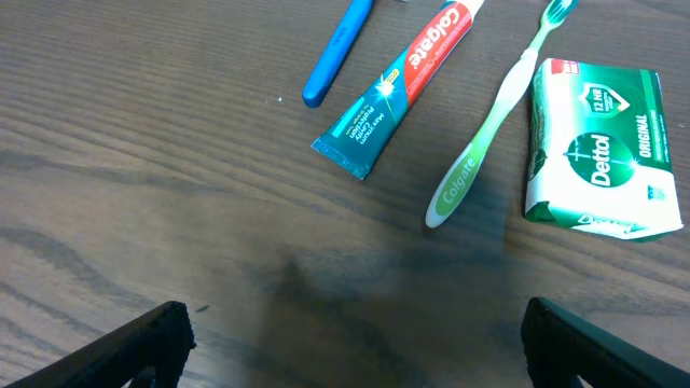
Query: In which direction and by how much should the end effector translate sideways to align with the green Dettol soap packet in centimeters? Roughly is fine.
Result: Right 11 centimetres
Query: find the forward offset of the green Dettol soap packet from the fingertips along the approach axis
Answer in centimeters. Roughly is fine.
Result: ~7 centimetres
Query: In its own camera frame, must the tool tip rise or drop to point straight at the green Dettol soap packet?
Result: Up
